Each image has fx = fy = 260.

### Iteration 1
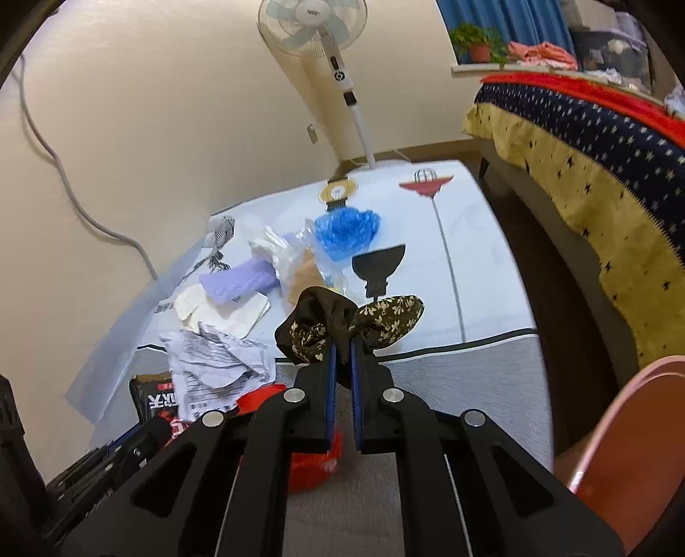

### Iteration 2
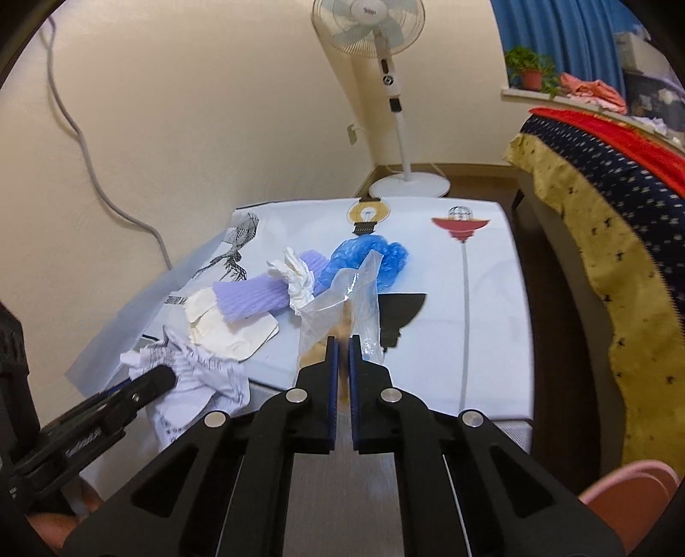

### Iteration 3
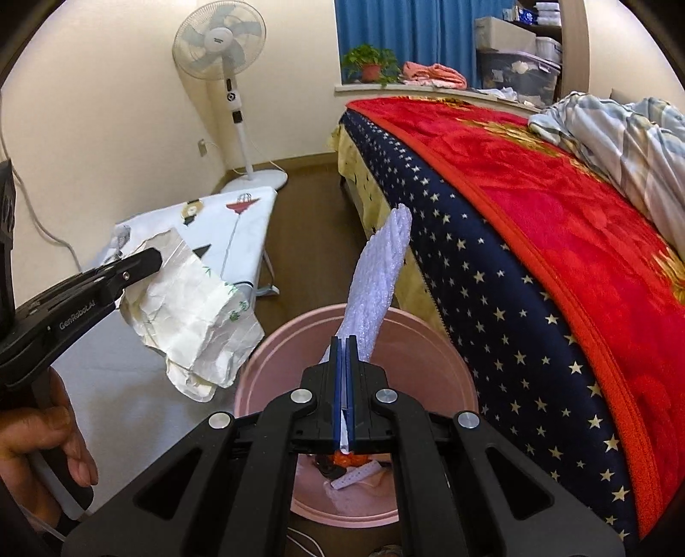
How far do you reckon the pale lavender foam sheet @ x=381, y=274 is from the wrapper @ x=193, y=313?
0.14 metres
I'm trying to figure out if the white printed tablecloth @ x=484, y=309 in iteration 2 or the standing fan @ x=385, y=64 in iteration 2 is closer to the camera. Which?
the white printed tablecloth
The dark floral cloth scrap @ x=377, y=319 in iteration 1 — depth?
0.14 metres
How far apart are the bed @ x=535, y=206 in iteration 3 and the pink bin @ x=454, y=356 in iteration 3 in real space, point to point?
0.19 metres
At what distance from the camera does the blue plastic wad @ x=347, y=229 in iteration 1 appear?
0.29 metres
